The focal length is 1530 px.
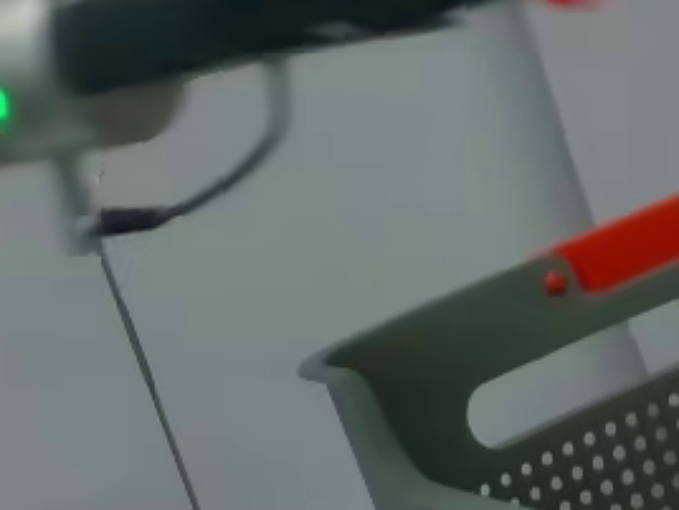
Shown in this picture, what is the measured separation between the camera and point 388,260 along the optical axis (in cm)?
90.9

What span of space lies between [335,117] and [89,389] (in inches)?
8.38

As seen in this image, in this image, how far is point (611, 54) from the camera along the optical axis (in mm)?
860

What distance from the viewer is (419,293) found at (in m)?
0.916

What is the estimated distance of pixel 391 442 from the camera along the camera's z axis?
495 mm

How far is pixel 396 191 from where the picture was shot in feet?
2.989

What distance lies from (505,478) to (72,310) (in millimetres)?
322

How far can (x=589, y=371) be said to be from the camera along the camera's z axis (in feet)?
3.128

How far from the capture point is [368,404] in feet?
1.633

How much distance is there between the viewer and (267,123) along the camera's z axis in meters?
0.880

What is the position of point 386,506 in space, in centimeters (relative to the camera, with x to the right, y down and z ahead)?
(1.6, 8.4, 51.2)

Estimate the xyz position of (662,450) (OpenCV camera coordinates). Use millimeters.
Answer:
(129, 78, 627)

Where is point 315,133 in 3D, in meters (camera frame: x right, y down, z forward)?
(-0.014, -0.071, 0.892)

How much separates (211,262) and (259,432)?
10.2 centimetres

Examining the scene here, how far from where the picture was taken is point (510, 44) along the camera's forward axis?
0.935 metres
